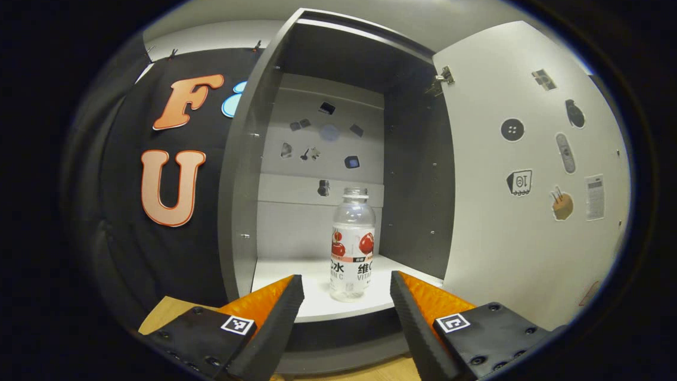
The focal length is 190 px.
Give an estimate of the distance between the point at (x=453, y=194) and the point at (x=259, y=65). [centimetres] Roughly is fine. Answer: 39 centimetres
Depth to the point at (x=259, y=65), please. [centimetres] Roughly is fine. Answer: 18 centimetres
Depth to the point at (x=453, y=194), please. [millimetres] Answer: 313 millimetres
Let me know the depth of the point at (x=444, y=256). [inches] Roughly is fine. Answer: 12 inches
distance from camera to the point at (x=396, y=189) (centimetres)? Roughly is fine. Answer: 49 centimetres
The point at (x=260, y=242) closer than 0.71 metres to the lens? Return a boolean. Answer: true
